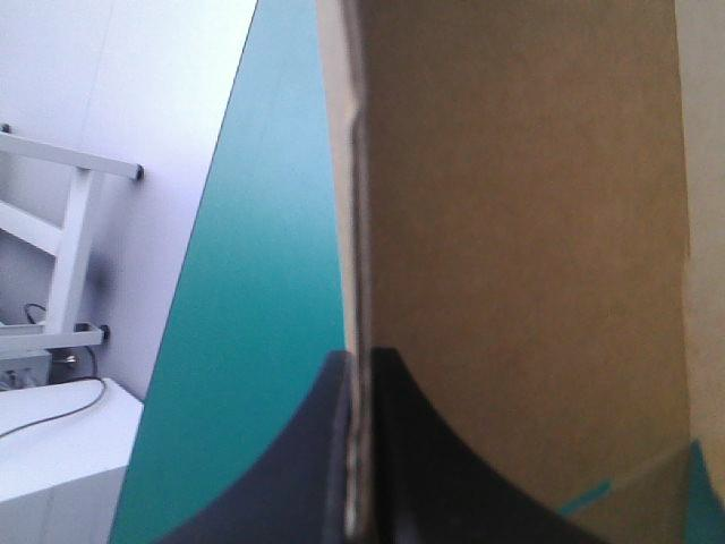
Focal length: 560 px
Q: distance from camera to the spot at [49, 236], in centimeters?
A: I'd estimate 218.8 centimeters.
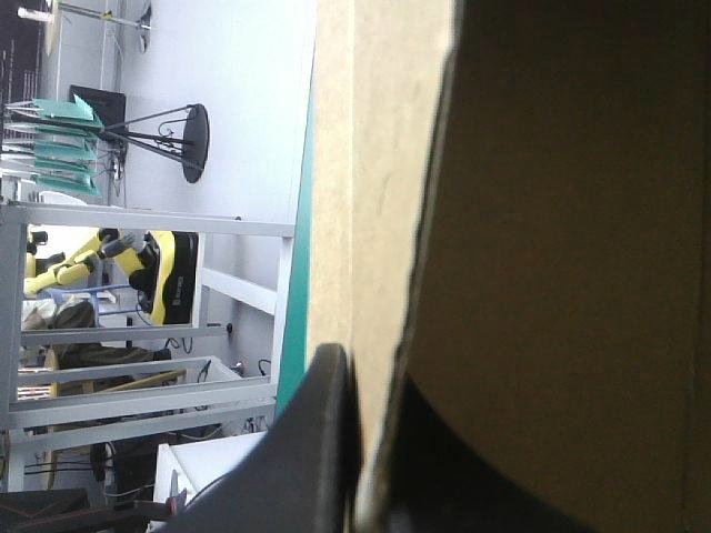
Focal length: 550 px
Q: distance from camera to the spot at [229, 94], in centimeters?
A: I'd estimate 331.1 centimeters.
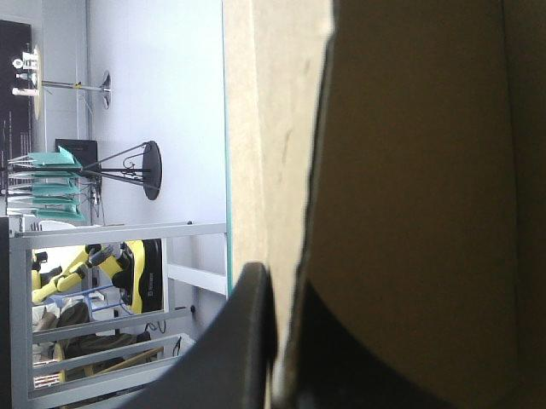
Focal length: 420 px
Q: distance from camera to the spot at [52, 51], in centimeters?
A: I'd estimate 510.4 centimeters.
